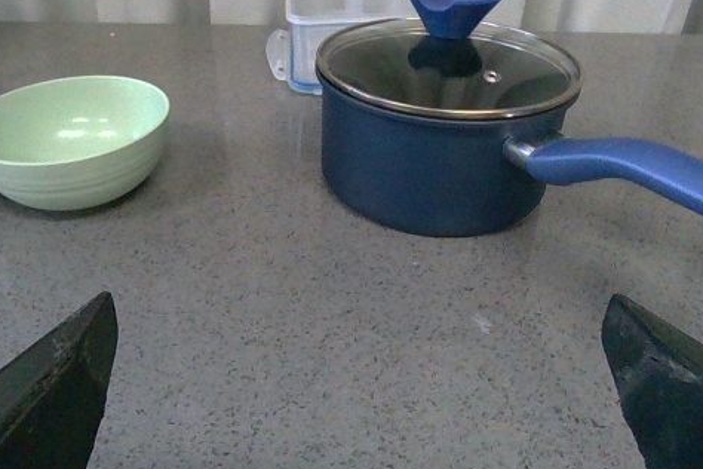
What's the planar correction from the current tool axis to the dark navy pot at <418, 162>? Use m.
0.060 m to the right; 0.096 m down.
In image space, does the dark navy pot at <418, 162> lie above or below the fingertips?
Above.
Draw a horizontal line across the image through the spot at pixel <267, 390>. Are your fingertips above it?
Yes.
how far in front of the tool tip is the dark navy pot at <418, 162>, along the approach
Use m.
0.226 m.
